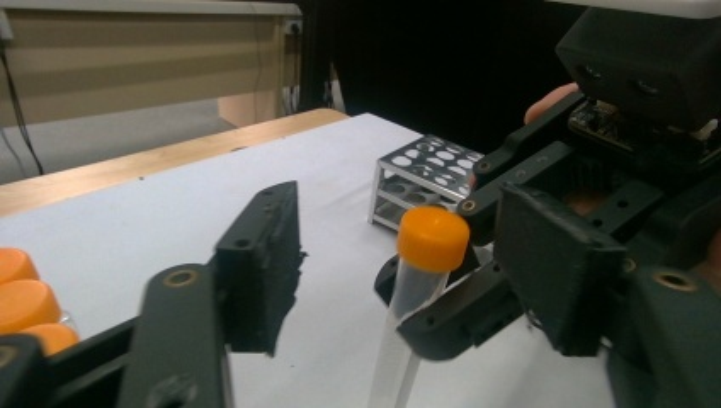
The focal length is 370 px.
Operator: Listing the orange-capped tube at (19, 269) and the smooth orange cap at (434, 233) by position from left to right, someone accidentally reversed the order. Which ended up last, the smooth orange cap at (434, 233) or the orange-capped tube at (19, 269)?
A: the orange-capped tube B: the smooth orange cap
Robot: A: the orange-capped tube
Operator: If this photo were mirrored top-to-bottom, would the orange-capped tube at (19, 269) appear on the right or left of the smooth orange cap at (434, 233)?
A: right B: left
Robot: B: left
